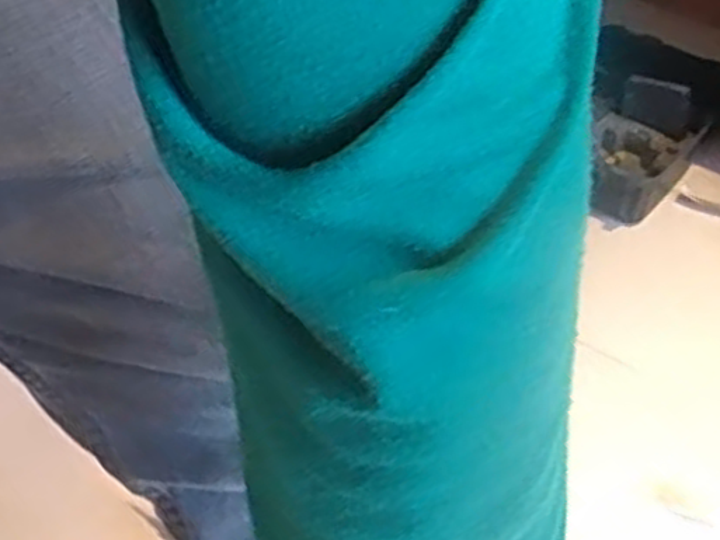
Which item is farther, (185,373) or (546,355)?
(185,373)

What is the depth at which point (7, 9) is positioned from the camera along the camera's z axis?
14.24 inches

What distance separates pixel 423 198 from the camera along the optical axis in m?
0.180

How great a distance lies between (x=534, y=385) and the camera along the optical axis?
206 mm

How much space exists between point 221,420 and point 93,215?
12.2cm

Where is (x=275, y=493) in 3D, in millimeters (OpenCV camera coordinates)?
(-22, 60, 255)

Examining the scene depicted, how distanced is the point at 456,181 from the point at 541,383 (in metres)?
0.055

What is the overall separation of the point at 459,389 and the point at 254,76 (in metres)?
0.077

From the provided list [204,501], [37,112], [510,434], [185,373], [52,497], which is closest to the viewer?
[510,434]

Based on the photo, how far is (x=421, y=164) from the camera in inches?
6.87

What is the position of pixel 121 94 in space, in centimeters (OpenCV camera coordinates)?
(-9.4, -7.0, 38.1)

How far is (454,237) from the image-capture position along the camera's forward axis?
7.24 inches

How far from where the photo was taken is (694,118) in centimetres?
144.7

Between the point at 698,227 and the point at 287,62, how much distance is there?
133.5 centimetres

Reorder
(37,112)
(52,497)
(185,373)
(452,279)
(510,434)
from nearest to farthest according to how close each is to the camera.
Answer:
(452,279)
(510,434)
(37,112)
(185,373)
(52,497)

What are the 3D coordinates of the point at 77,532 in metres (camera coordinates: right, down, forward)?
(-0.254, 0.237, 0.881)

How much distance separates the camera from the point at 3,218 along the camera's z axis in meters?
0.385

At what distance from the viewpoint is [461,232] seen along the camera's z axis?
18.4cm

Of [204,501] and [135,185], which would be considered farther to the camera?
[204,501]

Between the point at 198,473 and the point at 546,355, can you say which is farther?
the point at 198,473

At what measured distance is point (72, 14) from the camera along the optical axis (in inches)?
14.62

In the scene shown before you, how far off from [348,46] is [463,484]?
10.4cm

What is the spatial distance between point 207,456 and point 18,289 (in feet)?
0.413
